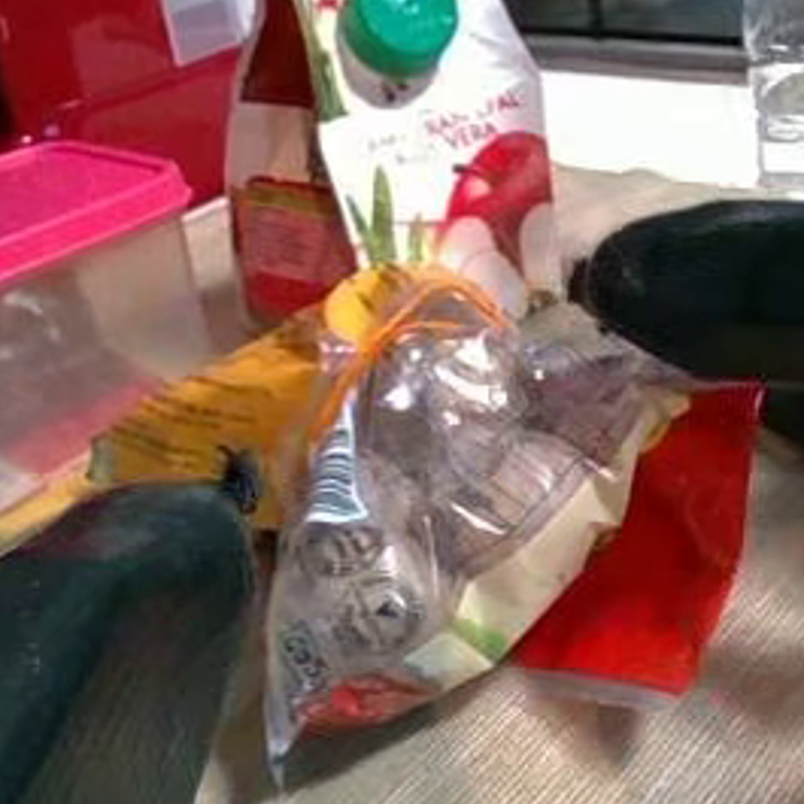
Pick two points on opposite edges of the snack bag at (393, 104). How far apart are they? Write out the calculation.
Physical size ≈ 7.8 cm
Edge pixels: (234, 112), (540, 98)
Size in pixels = √((540 - 234)² + (112 - 98)²) = 306 px
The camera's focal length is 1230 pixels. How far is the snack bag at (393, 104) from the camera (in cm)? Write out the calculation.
Distance from the camera = focal length · physical size / size in pixels = 1230 · 7.8 / 306 = 31.4 cm
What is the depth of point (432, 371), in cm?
21.6
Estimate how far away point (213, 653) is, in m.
0.090
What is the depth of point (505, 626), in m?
0.195
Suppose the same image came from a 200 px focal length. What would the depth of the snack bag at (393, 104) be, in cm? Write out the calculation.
Distance from the camera = focal length · physical size / size in pixels = 200 · 7.8 / 306 = 5.1 cm
